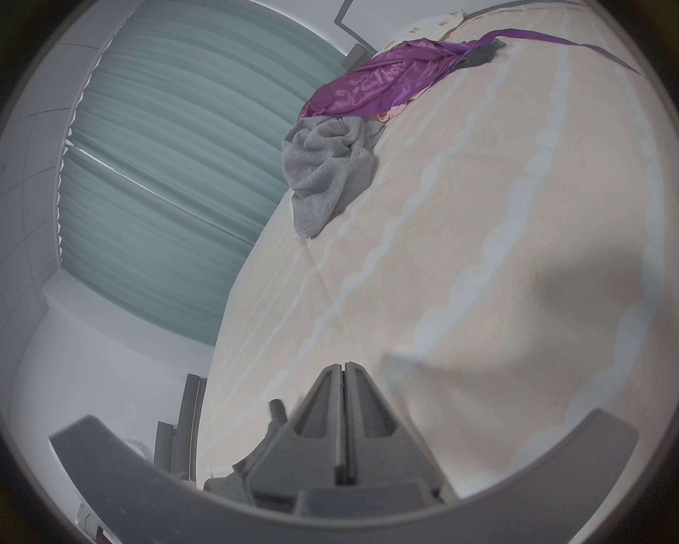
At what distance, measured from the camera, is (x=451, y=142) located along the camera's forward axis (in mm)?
128

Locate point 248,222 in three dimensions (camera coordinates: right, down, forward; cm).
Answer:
(-70.7, -38.9, 132.7)

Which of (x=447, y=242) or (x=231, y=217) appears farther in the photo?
(x=231, y=217)

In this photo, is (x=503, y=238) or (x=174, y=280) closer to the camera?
(x=503, y=238)

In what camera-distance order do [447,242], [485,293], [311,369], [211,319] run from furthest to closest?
1. [211,319]
2. [311,369]
3. [447,242]
4. [485,293]

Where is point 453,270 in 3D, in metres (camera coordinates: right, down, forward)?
(0.064, -0.001, 0.092)

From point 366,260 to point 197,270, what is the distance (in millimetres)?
1803

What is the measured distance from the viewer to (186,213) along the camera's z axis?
1132mm

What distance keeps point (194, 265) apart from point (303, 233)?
1.642 metres

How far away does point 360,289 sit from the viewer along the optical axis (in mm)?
148

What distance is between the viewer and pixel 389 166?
0.194m

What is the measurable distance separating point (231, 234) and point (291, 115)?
998mm

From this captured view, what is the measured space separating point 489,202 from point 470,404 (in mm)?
108

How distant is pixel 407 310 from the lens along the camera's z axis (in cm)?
10.6

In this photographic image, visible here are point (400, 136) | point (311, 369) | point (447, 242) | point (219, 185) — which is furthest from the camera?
point (219, 185)

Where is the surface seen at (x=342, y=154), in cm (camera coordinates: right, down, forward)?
(0.6, -15.8, 22.2)

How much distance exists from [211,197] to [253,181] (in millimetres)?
343

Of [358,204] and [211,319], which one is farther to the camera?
[211,319]

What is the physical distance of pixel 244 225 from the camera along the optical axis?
1.331 meters

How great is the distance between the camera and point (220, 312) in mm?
1730

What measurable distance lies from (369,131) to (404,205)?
0.221 metres

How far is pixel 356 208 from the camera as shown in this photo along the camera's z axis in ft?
0.695

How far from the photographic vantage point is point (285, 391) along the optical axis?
0.168 metres
